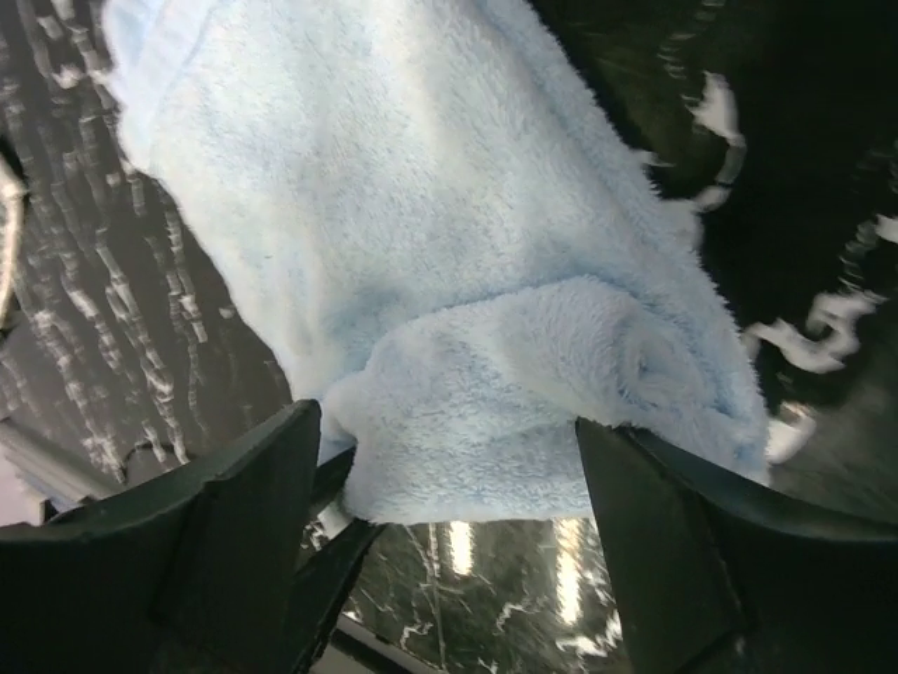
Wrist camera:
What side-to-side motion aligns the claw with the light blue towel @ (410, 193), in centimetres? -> Measured left/right from the fingertips, the light blue towel @ (410, 193) sits 1.1 cm to the left.
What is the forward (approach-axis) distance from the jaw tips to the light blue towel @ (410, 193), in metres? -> Looking down the gripper's axis, the fingertips are behind the light blue towel @ (410, 193) by 0.053 m.
